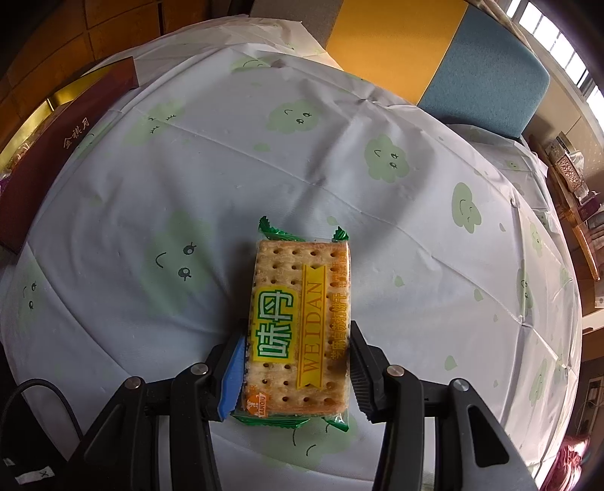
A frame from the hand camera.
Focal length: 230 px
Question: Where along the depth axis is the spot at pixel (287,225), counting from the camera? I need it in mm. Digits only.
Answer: 144

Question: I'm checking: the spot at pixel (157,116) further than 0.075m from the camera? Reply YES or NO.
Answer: YES

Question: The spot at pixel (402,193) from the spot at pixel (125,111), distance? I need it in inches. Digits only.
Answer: 11.9

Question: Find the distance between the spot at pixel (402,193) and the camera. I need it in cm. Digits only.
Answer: 17.3

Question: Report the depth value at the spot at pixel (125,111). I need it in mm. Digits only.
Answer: 163

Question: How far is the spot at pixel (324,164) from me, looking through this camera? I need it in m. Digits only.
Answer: 0.168

